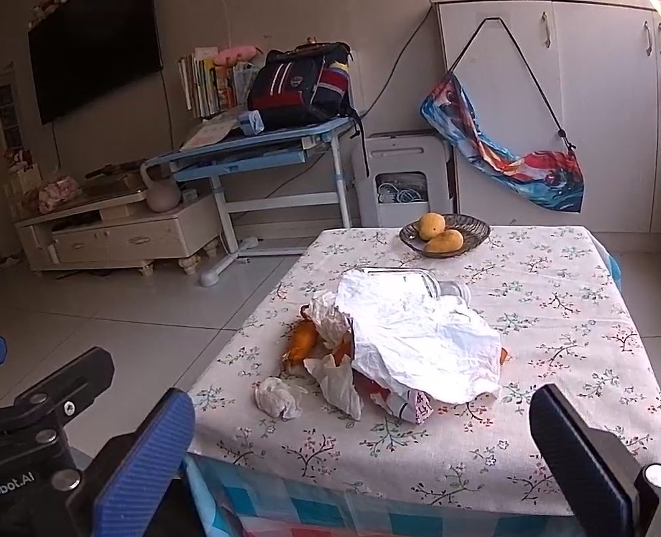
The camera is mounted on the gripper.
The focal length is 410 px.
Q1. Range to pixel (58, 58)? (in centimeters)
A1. 190.8 centimeters

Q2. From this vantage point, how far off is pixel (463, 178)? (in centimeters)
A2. 142.6 centimeters

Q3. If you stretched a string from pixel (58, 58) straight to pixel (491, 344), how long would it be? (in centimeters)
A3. 279.3 centimeters

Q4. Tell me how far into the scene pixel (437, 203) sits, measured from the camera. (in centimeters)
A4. 148.8 centimeters

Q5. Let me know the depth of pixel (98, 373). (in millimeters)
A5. 144 millimeters

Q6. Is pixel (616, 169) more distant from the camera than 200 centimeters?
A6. no

